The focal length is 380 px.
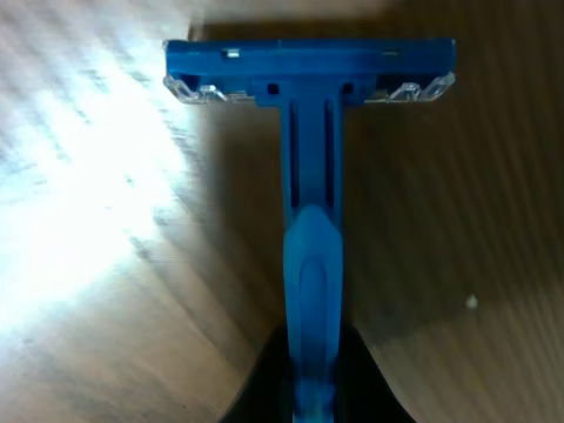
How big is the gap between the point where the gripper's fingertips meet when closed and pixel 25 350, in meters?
0.067

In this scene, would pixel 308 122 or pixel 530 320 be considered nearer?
pixel 308 122

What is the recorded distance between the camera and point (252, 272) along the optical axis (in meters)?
0.085

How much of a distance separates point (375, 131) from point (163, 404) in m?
0.092

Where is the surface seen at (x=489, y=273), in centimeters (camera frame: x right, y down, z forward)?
(4.8, 1.4, 8.6)

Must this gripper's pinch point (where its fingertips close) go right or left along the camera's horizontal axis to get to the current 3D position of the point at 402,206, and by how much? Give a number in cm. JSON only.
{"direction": "right", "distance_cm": 2.0}

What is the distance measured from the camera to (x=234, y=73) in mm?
60

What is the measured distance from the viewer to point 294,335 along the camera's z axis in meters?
0.074

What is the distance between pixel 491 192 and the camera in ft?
0.249

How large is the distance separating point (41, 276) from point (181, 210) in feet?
0.116

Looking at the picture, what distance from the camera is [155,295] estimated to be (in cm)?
8.8

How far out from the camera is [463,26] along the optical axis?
61 mm

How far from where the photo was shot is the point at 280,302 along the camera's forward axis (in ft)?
0.292

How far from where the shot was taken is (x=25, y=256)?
8.2cm

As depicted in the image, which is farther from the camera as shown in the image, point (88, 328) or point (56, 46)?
point (88, 328)

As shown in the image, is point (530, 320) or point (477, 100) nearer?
point (477, 100)

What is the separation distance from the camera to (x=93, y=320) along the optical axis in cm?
9.1

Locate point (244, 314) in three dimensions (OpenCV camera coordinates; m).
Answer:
(-0.009, 0.024, 0.091)

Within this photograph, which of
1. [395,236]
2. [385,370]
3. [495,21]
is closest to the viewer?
[495,21]

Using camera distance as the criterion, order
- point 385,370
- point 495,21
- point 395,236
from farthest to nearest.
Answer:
point 385,370
point 395,236
point 495,21

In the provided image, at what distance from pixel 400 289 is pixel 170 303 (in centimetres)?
5.3

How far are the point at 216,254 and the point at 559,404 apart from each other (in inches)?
4.53

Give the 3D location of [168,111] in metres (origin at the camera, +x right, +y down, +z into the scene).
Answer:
(-0.020, -0.018, 0.068)

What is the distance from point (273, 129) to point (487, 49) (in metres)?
0.039

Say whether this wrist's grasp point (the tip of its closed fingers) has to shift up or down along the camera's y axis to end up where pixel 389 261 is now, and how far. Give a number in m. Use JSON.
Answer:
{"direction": "up", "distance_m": 0.023}

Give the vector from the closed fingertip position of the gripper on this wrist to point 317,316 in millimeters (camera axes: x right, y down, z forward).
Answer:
(2, -14, -23)
